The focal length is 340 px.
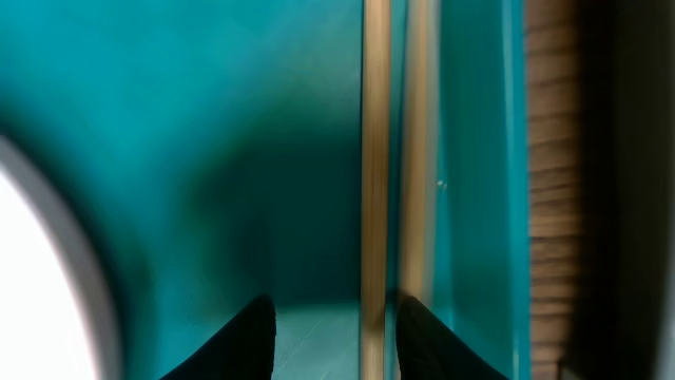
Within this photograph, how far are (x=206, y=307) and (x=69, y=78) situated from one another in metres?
0.075

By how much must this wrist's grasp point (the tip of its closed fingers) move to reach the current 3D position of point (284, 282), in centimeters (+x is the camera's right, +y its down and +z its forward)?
(-1.5, -0.7, 0.6)

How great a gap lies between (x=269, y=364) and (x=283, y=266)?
0.085ft

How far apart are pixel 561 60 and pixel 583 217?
45mm

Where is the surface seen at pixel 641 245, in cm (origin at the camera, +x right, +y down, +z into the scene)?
(8.8, 1.6, 9.7)

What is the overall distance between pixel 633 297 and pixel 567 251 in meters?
0.024

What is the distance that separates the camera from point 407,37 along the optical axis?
90mm

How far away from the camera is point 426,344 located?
0.222ft

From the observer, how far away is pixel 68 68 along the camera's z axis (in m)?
0.093

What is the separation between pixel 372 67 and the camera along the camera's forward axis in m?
0.090

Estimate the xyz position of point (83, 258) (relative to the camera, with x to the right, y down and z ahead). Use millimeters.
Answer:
(-73, 20, 99)

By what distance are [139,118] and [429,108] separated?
80mm

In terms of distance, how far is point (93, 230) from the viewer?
3.96 inches

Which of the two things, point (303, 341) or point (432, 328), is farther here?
point (303, 341)

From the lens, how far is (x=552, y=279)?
10.2cm

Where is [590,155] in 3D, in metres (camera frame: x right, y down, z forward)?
(0.072, -0.009, 0.095)

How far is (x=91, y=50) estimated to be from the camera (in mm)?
92

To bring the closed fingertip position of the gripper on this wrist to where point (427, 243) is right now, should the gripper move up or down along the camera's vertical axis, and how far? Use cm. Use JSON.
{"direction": "up", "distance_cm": 1.9}

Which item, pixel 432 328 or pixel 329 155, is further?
pixel 329 155

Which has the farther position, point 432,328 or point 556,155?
point 556,155

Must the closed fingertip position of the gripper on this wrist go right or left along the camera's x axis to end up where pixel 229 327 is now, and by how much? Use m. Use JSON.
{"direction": "left", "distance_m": 0.022}

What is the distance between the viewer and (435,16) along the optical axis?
8.7 cm

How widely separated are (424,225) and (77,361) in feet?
0.352

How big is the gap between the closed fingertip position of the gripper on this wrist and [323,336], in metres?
0.014

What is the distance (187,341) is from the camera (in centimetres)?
10.5
